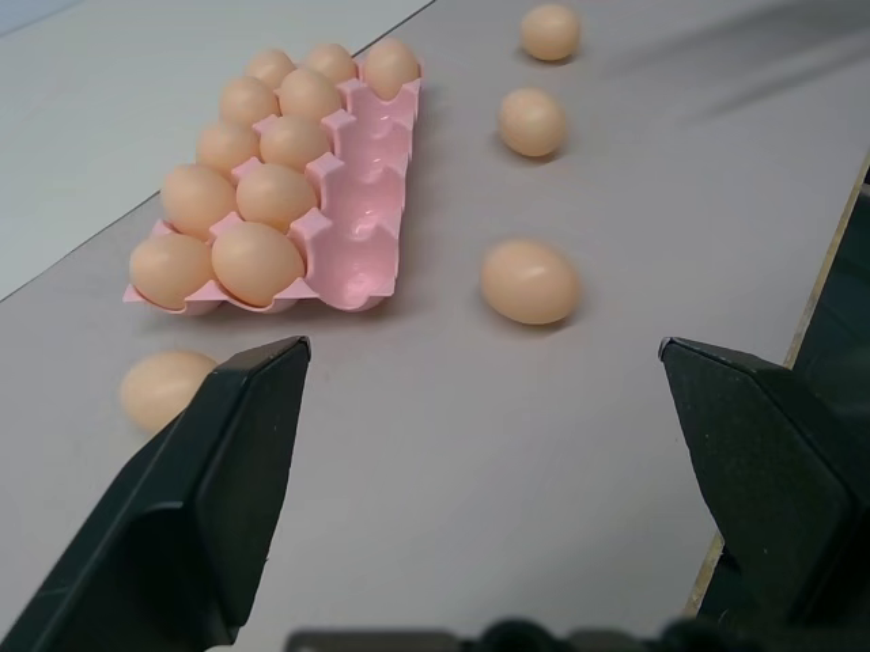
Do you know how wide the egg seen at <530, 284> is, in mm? 45
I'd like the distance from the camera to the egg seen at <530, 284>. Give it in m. 0.238
